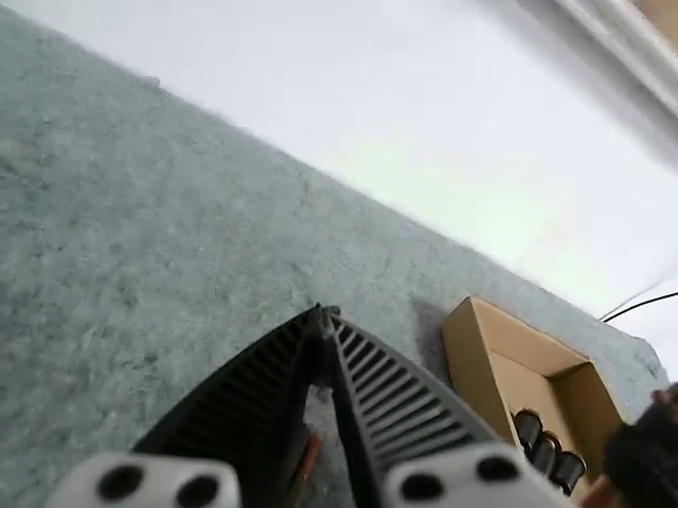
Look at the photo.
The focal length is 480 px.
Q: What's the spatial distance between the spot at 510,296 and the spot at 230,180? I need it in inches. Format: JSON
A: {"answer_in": 13}
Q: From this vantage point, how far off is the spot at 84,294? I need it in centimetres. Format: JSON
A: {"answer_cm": 23}
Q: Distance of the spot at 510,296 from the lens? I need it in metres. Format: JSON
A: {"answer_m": 0.54}
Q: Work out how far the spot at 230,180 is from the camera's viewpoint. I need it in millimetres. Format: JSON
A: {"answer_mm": 377}
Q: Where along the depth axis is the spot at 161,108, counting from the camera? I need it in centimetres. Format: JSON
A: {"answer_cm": 39}
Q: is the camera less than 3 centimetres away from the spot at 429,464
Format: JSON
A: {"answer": false}
